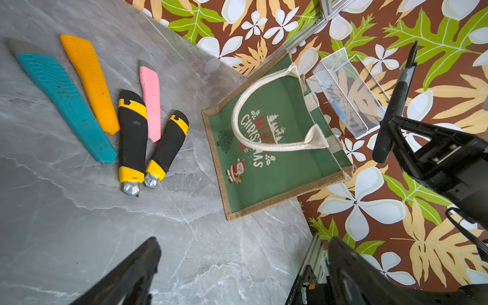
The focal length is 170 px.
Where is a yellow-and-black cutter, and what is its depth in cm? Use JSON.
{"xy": [173, 137], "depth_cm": 31.0}
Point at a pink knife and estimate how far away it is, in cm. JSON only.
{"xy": [150, 79], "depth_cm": 32.2}
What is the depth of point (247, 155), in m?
0.354
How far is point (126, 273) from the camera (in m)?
0.069
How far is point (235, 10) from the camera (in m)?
0.527
